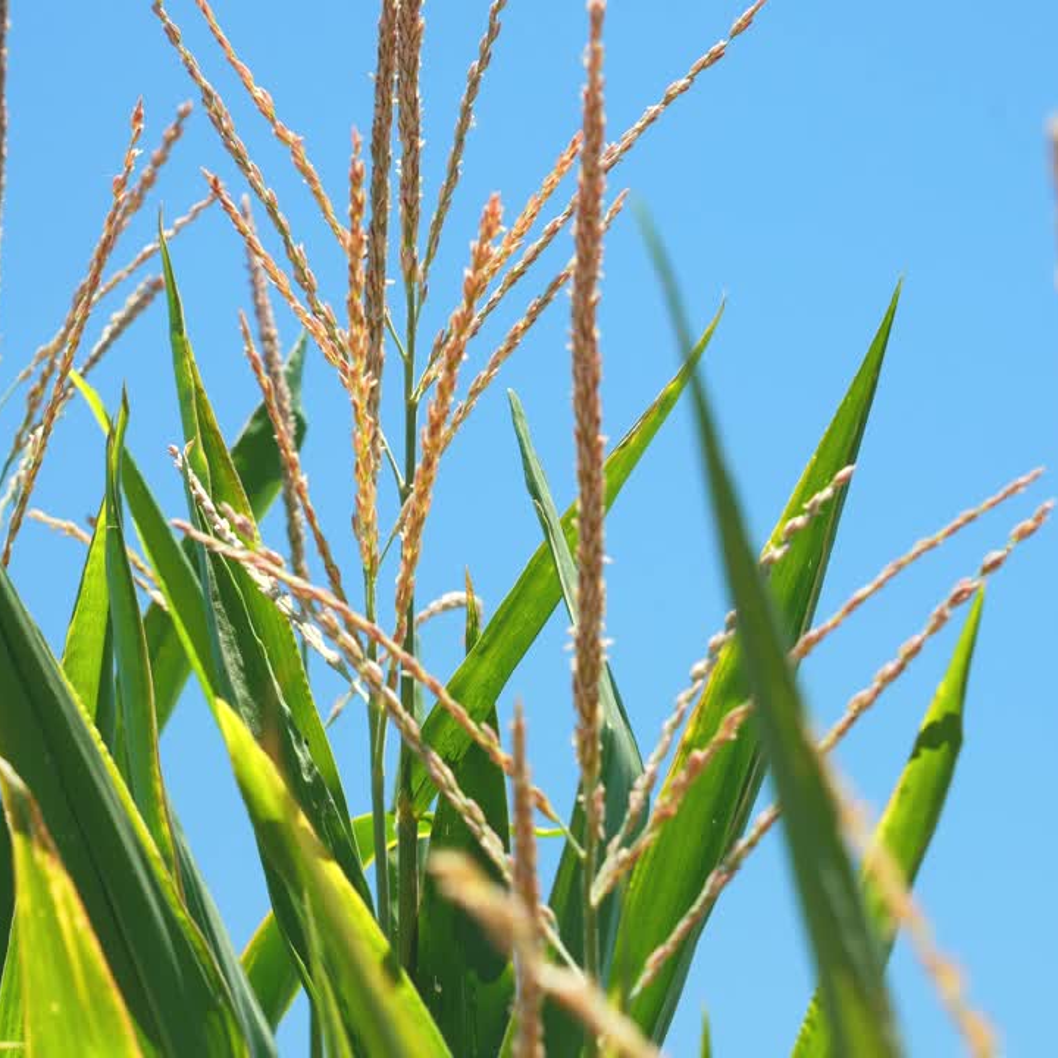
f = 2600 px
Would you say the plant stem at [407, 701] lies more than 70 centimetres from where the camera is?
yes
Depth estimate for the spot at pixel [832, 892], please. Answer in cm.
Depth: 62.3 centimetres.
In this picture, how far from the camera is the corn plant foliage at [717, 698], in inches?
Roughly 41.2 inches.
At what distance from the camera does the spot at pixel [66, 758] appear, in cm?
94.6 centimetres from the camera.
